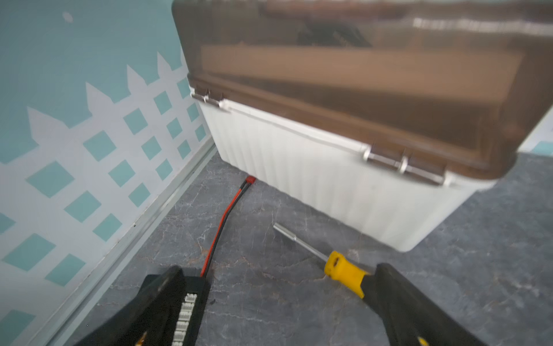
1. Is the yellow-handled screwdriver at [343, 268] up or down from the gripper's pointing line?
Move down.
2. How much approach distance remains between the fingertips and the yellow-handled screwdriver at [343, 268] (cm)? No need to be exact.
7 cm or so.
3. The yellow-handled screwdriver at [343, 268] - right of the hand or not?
yes
